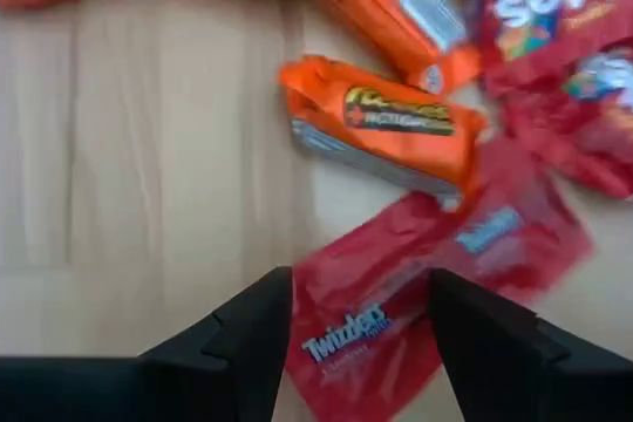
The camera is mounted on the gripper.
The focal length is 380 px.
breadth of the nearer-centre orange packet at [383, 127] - 28 mm
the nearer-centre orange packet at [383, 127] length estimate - 62 mm
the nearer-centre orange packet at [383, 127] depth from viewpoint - 113 mm
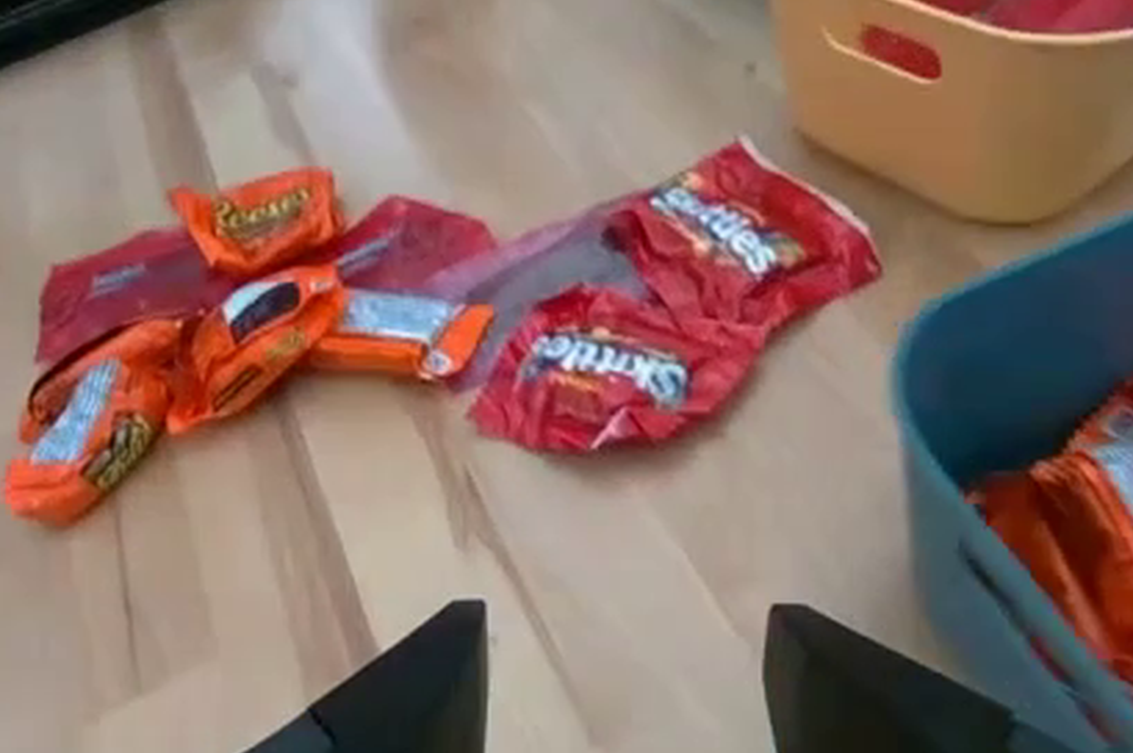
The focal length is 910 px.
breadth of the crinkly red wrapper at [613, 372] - 77 mm
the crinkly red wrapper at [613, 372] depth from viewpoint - 291 mm
